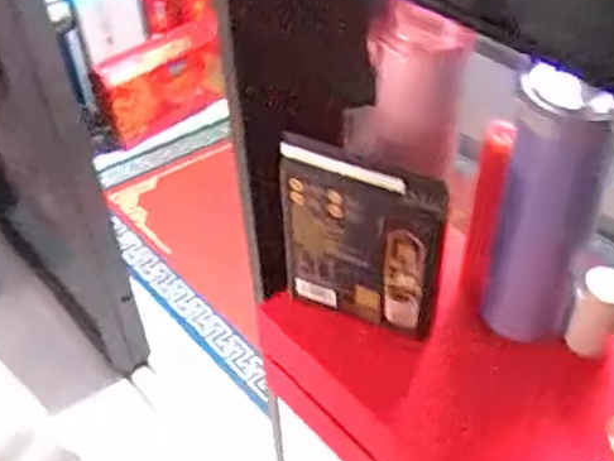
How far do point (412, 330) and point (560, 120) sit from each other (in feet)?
0.653

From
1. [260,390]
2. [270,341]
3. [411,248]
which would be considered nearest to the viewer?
[411,248]

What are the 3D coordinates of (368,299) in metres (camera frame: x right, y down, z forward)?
(0.050, 0.056, 0.576)

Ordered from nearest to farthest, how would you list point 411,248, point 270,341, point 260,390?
point 411,248, point 270,341, point 260,390

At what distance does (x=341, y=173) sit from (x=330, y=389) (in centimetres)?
18.7

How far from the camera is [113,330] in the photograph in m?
1.849

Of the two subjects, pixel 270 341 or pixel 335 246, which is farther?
pixel 270 341

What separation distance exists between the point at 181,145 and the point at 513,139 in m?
2.090

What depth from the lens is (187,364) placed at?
192.6 centimetres

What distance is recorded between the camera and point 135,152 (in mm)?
2593

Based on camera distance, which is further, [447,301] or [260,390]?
[260,390]

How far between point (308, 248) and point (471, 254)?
156 mm

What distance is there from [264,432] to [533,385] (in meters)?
1.392

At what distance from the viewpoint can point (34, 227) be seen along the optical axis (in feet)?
5.870

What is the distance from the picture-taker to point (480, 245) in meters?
0.622

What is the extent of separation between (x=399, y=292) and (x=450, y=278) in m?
0.126

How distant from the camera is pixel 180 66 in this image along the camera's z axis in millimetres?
2516

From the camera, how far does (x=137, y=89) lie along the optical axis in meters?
2.577

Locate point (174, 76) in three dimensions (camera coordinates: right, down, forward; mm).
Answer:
(-440, -510, 2541)

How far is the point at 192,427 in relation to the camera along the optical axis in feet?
6.105

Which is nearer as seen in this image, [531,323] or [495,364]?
[495,364]

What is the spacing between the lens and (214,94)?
8.252 feet

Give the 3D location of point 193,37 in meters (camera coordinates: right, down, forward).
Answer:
(-0.365, -0.623, 2.478)
